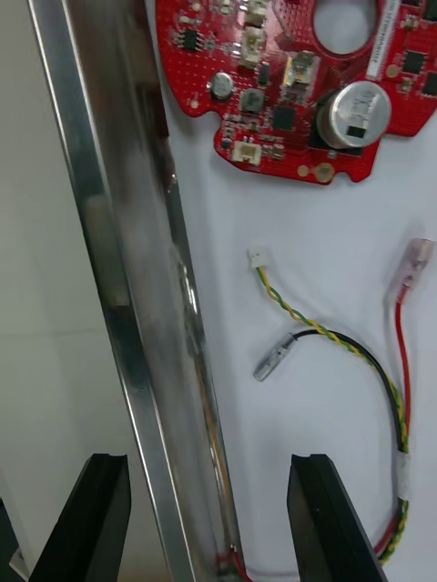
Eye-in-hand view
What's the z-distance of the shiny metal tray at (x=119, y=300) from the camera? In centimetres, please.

10.8 centimetres.

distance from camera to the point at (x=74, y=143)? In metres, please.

0.097 metres.

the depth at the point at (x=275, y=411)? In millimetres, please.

149 millimetres.

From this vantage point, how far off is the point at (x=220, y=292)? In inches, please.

5.4 inches.

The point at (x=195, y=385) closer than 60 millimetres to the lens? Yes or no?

No.

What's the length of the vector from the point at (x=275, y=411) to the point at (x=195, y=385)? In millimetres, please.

36 millimetres.

